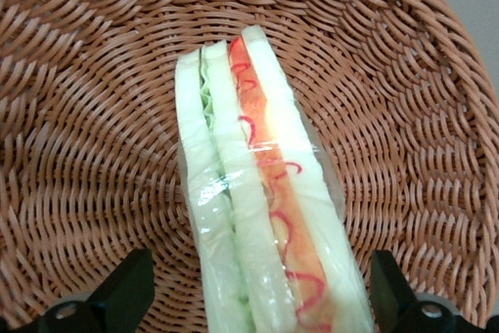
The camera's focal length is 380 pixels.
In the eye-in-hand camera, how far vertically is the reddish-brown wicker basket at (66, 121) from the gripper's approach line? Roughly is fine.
You need 5 centimeters up.
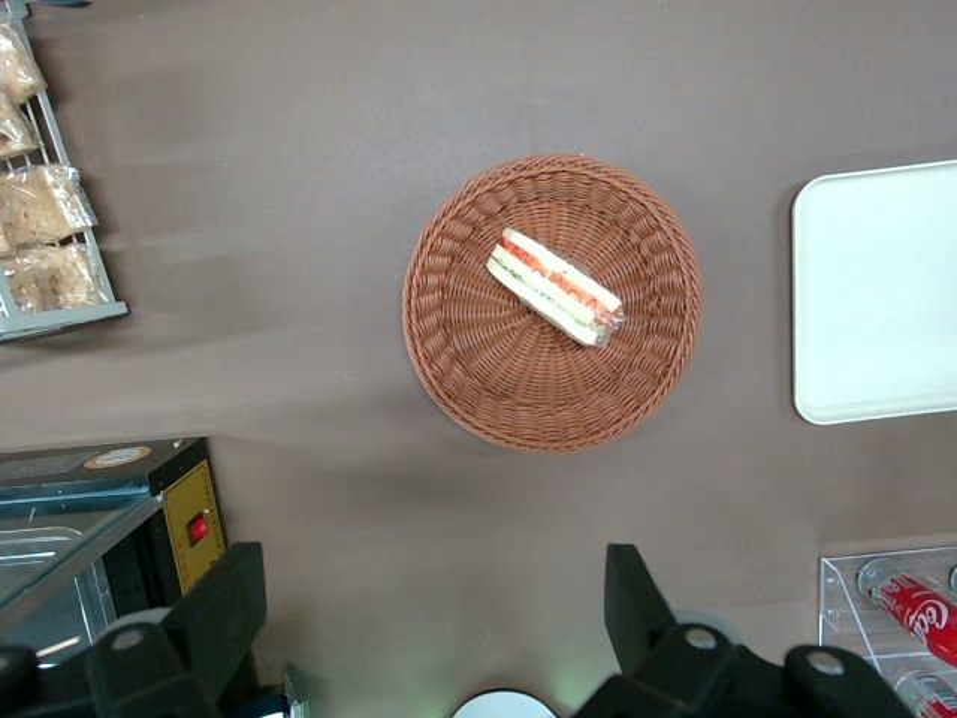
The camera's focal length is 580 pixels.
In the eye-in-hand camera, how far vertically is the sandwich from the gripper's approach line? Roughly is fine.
You need 6 centimeters up.
